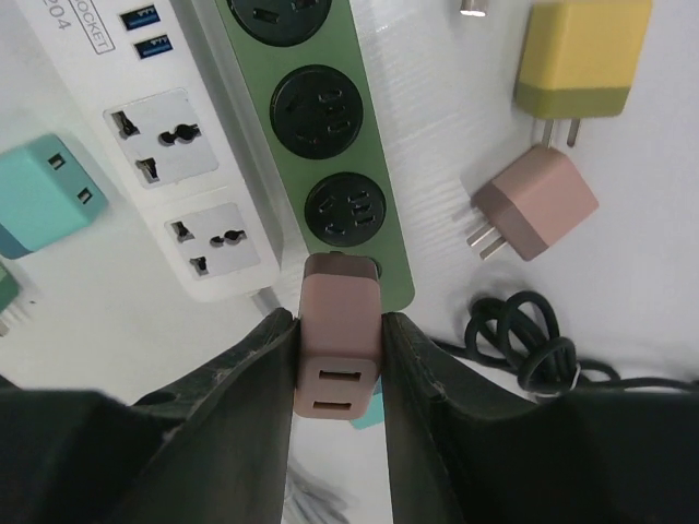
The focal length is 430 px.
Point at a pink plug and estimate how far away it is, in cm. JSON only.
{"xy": [340, 328], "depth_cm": 13.3}
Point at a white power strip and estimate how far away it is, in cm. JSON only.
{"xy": [164, 131], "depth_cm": 16.6}
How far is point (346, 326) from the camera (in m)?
0.13
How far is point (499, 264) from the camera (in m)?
0.26
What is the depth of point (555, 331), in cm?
26.3
